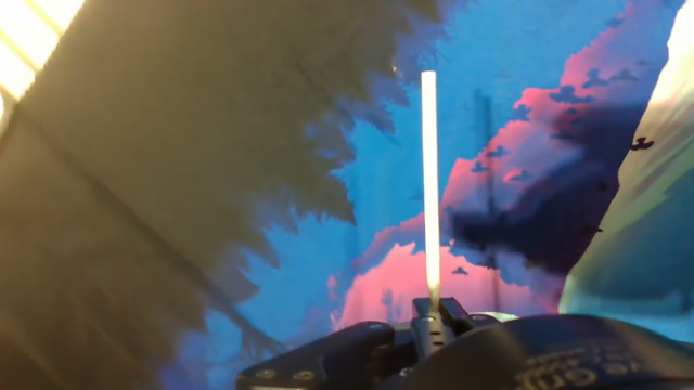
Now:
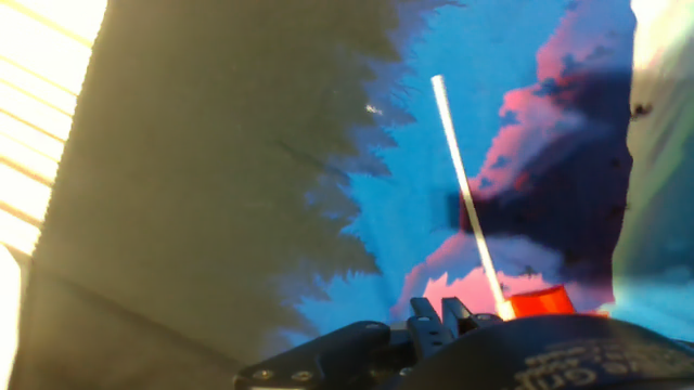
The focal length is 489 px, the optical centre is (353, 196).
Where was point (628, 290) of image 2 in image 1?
[574, 302]
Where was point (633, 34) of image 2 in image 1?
[661, 70]
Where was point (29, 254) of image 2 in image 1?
[17, 99]
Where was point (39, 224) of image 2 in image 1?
[33, 75]
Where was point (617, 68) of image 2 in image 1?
[634, 98]
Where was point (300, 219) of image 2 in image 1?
[294, 149]
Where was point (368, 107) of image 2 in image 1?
[392, 62]
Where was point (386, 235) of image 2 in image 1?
[370, 189]
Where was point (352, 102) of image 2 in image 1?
[380, 50]
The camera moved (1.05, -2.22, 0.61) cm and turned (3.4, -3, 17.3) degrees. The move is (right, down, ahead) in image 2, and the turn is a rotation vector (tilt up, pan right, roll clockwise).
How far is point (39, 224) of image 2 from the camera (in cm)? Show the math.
Match in image 1: (33, 75)
Lens distortion: small
Corrected for the turn = (33, 75) rotated by (-3.4, 3, -17.3) degrees = (54, 201)
Disparity in y = 201 − 224 = -23 px
Pixels from centre = 201 − 196 = 5 px
Depth = (focal length × move down − pixels from centre × move ahead) / disparity = (489 × (-2.22) − 5 × 0.61) / (-23) = (-1085.58 − 3.05) / (-23) = -1088.63 / (-23) = 47.3 cm
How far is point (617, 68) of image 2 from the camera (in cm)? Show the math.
Match in image 1: (634, 98)
Lens distortion: small
Corrected for the turn = (634, 98) rotated by (-3.4, 3, -17.3) degrees = (625, 41)
Disparity in y = 41 − 68 = -27 px
Pixels from centre = 41 − 196 = -155 px
Depth = (focal length × move down − pixels from centre × move ahead) / disparity = (489 × (-2.22) − (-155) × 0.61) / (-27) = (-1085.58 − (-94.55)) / (-27) = -991.03 / (-27) = 36.7 cm
